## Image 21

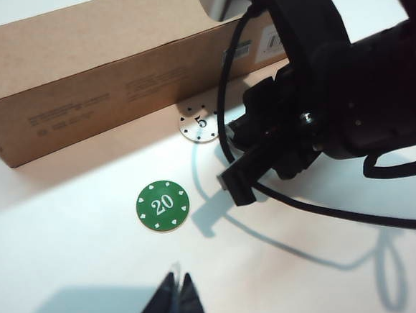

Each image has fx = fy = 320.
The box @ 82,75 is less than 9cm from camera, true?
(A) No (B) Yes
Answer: A
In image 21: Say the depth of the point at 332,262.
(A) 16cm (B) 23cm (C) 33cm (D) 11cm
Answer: B
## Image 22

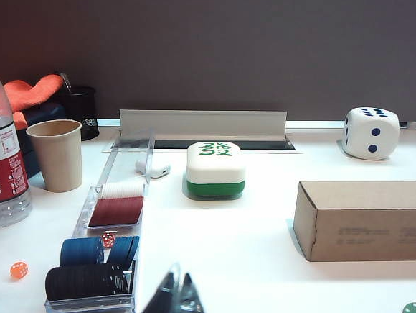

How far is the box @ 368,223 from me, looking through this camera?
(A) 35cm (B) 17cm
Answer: A
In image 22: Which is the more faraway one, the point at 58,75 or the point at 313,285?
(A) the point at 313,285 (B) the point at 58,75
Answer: B
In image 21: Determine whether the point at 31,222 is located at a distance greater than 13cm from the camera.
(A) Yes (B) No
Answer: A
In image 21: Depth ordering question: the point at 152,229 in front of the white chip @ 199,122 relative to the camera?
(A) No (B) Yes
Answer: B
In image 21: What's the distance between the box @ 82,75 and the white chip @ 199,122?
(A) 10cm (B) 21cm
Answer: A
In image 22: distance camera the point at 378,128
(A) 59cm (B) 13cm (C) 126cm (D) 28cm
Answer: A
